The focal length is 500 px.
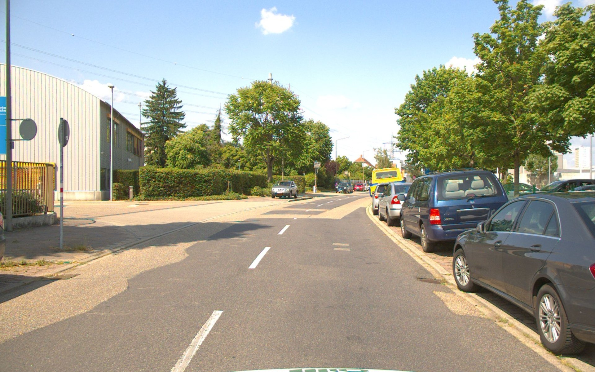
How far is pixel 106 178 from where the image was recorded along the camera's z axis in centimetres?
4035

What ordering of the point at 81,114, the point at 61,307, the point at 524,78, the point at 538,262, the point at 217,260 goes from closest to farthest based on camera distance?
the point at 538,262 < the point at 61,307 < the point at 217,260 < the point at 524,78 < the point at 81,114

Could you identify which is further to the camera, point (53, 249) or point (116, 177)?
point (116, 177)

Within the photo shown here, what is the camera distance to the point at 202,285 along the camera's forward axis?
716cm

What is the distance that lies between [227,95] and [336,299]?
2039 inches

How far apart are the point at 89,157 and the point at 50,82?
5908 mm

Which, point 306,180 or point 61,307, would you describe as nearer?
point 61,307

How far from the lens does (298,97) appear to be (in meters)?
55.2

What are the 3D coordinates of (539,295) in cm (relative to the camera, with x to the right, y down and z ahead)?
(243, 110, 513)

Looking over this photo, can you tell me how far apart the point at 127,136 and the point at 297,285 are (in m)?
47.8

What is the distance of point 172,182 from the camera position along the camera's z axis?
38.9 metres

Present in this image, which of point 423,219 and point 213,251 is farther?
point 423,219

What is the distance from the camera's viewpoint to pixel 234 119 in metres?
55.1

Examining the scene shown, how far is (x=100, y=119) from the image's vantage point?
3776 cm

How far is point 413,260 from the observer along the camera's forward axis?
10053 millimetres

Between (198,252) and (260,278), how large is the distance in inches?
121

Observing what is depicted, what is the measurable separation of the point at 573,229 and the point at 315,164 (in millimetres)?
68193

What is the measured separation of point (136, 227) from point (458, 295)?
11983 mm

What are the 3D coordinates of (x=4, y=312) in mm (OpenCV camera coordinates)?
(-3562, 1469, 5988)

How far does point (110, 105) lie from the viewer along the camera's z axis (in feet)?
130

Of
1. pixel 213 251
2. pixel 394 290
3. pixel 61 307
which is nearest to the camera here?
pixel 61 307

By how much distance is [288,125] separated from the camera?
53384mm

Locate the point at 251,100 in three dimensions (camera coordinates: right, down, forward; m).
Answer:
(-5.31, -8.19, 51.99)
